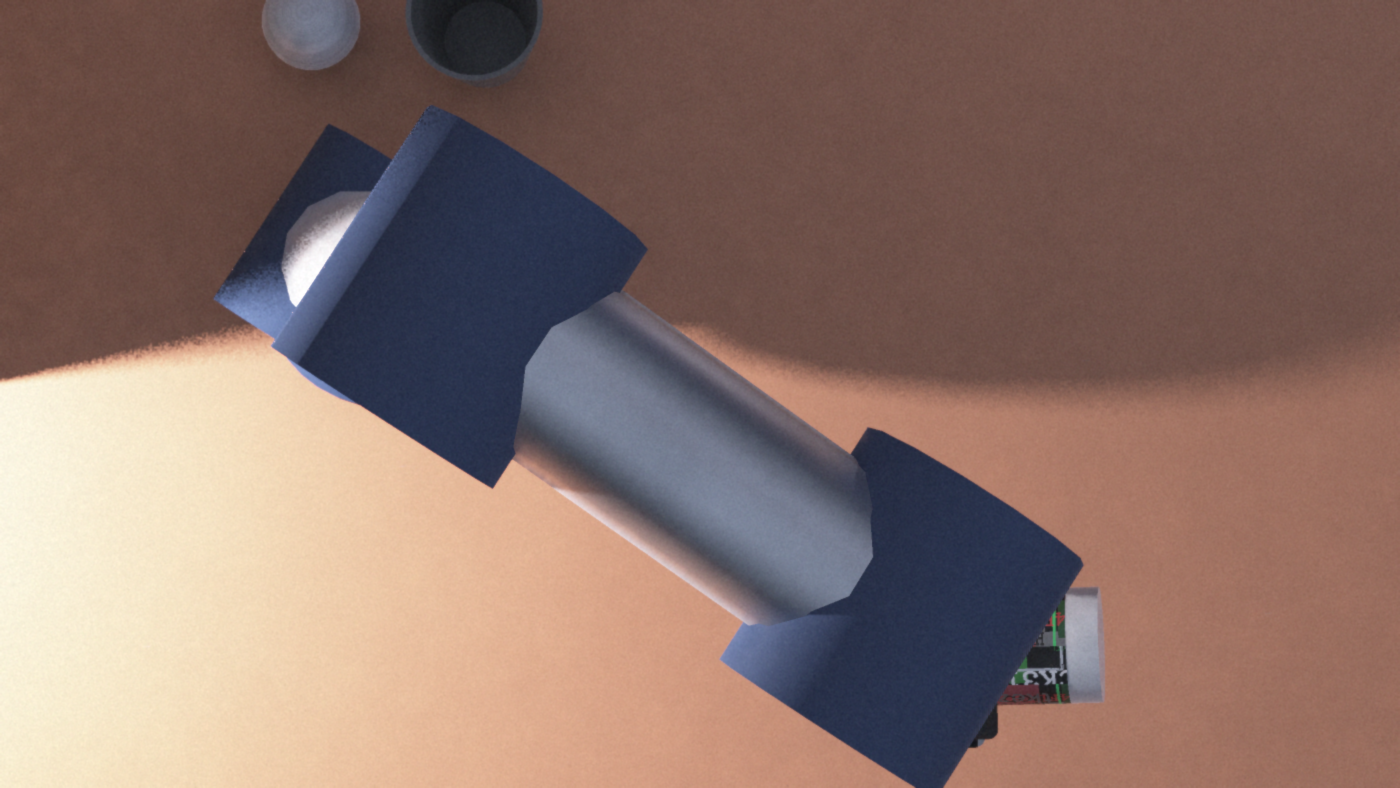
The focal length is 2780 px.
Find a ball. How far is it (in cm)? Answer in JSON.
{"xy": [311, 31], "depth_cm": 159.5}
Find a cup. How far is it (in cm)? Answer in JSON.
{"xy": [475, 37], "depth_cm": 164.6}
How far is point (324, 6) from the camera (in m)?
1.596
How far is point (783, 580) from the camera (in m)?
1.058
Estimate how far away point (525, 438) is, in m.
1.049
